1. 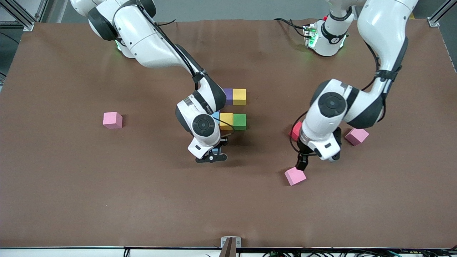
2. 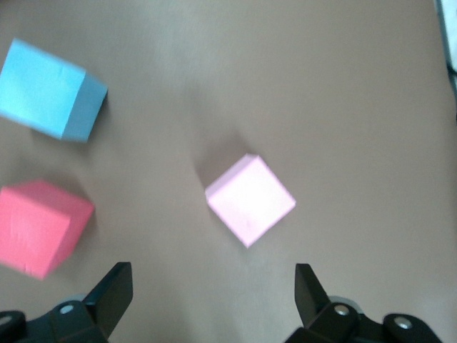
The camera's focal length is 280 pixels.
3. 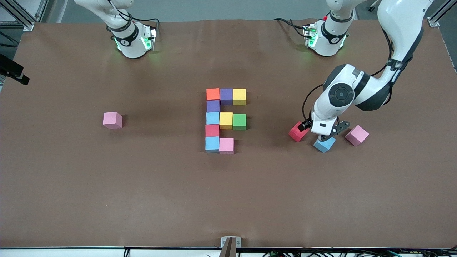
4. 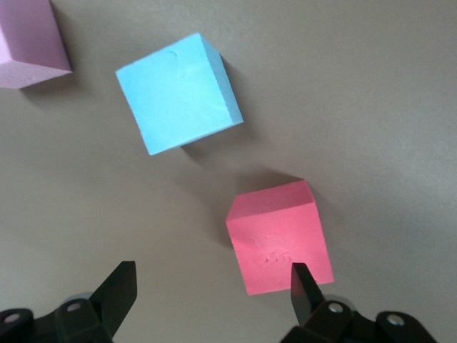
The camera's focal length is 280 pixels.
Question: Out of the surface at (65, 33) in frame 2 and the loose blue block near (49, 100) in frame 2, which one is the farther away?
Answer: the surface at (65, 33) in frame 2

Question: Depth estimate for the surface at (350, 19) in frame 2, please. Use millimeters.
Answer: 320 millimetres

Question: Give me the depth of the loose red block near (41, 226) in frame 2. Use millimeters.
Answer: 241 millimetres

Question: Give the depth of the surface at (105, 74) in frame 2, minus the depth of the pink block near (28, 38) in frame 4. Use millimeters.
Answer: 84 millimetres

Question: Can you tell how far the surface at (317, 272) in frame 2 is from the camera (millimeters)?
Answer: 344 millimetres

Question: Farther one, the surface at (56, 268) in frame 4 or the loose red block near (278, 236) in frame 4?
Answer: the surface at (56, 268) in frame 4

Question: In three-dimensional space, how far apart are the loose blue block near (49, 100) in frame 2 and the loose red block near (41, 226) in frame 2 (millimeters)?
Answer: 110 millimetres

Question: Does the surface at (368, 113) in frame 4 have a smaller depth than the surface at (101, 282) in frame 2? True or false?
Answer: false

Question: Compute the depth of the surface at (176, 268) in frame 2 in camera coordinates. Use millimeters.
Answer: 320 millimetres

